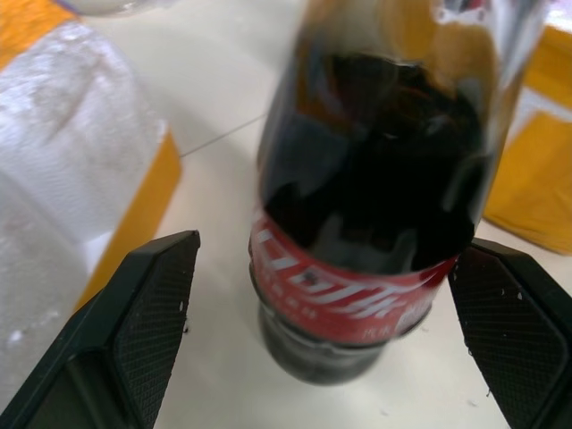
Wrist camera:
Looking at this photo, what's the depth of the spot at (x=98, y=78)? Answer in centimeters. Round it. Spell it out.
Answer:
Fourteen centimetres.
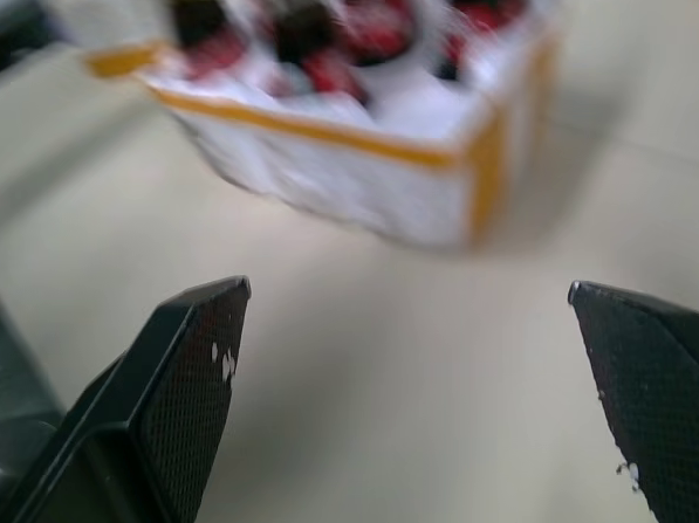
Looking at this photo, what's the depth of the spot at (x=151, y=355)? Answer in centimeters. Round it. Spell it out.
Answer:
Six centimetres.
